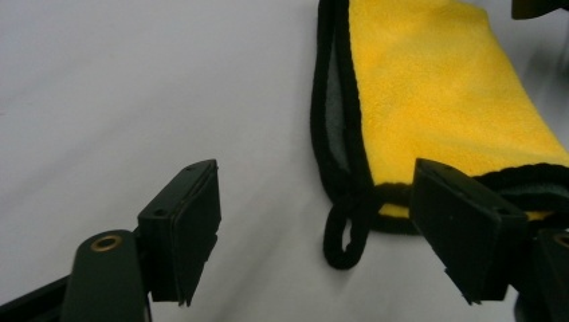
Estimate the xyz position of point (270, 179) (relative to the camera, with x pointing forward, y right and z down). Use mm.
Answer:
(173, -9, 11)

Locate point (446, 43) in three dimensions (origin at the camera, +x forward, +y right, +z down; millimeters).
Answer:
(226, 126, -92)

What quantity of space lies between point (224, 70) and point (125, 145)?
0.09 metres

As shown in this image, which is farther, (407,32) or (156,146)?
(407,32)

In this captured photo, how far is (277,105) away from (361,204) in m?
0.09

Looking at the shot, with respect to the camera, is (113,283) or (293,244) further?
(293,244)

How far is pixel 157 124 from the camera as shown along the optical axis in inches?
7.21

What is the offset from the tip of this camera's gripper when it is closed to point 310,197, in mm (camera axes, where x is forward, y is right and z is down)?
(57, 5, 14)

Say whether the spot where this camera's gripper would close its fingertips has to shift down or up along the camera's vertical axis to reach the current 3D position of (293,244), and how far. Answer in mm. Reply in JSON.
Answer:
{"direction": "down", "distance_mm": 37}

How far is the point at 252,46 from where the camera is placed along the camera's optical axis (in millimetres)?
228

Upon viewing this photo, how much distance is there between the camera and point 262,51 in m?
0.23

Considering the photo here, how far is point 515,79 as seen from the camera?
0.22m

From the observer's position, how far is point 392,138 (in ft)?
0.58

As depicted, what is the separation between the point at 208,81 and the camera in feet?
0.67

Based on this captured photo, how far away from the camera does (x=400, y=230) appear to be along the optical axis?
0.16 metres

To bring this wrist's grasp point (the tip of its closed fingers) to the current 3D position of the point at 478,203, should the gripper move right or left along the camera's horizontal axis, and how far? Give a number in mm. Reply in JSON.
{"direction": "right", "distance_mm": 38}

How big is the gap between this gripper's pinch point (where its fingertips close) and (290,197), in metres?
0.06

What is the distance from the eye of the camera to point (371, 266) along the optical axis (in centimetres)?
15.5

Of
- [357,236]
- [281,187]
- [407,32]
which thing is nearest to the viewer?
[357,236]

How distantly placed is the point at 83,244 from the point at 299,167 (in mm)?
128

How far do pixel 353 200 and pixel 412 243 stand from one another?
4.5 cm

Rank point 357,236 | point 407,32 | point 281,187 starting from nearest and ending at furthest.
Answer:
point 357,236
point 281,187
point 407,32

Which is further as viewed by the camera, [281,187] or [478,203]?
[281,187]

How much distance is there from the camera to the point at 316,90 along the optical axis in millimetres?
199

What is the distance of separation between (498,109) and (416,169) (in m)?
0.15

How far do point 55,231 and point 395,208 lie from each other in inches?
7.00

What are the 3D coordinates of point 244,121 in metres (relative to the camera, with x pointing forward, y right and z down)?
(0.191, -0.026, -0.026)
